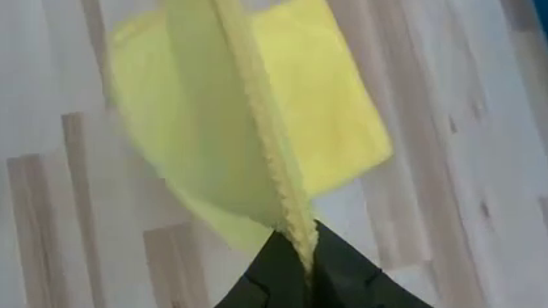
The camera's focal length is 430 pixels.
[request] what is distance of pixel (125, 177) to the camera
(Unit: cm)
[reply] about 32.4 centimetres
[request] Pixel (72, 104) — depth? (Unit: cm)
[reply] about 32.7 centimetres
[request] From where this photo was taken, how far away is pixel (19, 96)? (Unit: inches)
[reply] about 12.6 inches
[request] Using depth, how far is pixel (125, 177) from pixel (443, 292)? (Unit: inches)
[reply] about 10.7 inches
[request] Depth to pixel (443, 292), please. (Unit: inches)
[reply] about 13.8 inches
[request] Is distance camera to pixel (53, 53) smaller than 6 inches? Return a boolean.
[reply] false
